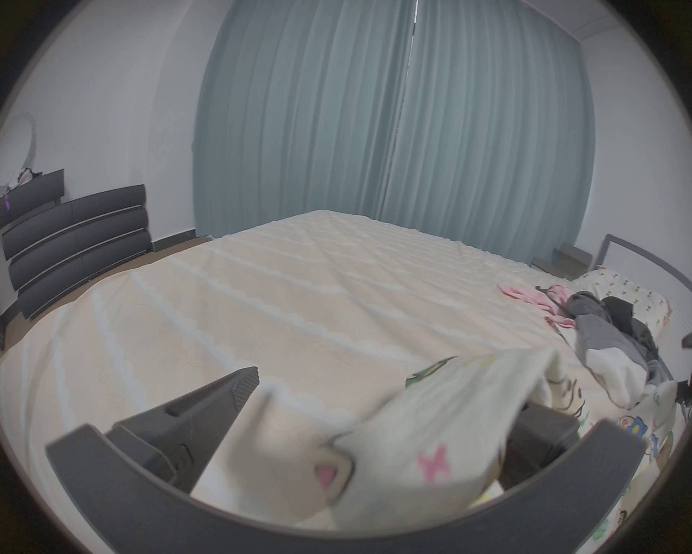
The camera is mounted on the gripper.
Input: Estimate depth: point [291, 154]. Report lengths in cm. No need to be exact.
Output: 110cm
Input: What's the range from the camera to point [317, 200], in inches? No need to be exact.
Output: 48in
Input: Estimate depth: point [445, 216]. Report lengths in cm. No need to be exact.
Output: 108cm
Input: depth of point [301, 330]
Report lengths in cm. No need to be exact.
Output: 18cm
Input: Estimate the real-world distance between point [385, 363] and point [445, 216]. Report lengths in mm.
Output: 1200mm
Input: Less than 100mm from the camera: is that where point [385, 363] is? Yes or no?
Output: no
